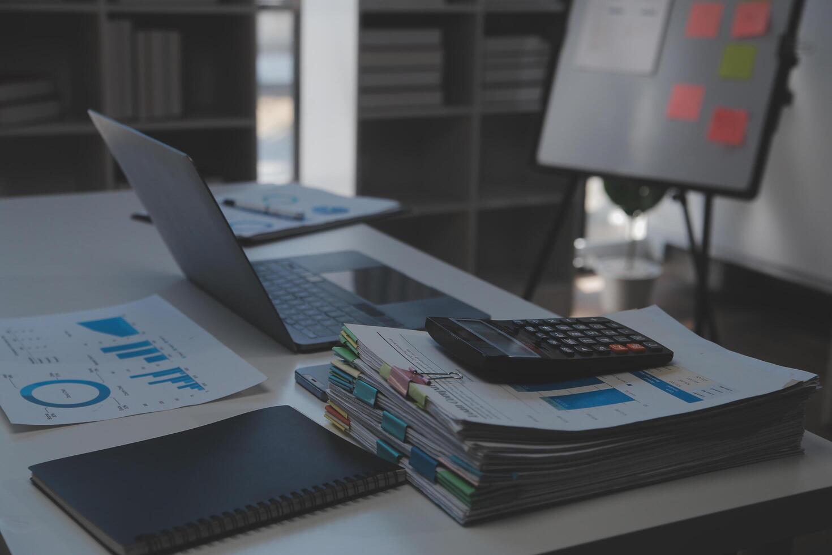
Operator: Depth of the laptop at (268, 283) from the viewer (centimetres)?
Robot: 120.6 cm
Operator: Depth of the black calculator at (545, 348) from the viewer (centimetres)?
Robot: 89.0 cm
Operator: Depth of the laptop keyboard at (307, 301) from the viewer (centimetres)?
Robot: 115.8 cm
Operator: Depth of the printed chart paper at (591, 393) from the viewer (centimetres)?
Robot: 86.8 cm
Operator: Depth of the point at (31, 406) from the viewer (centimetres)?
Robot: 93.5 cm
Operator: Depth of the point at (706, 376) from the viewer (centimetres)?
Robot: 89.8 cm
